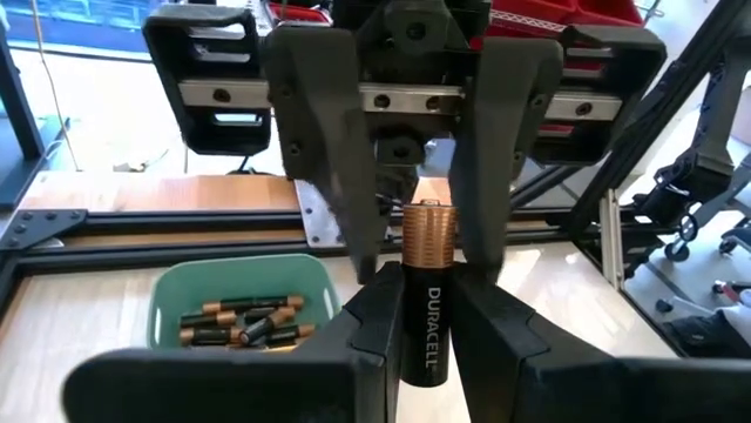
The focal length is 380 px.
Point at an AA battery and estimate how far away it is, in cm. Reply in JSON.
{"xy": [428, 229], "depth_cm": 9.7}
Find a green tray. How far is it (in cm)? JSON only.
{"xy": [196, 282], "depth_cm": 35.9}
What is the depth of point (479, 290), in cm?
8.5
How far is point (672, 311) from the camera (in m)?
1.844
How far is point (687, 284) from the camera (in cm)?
201.9
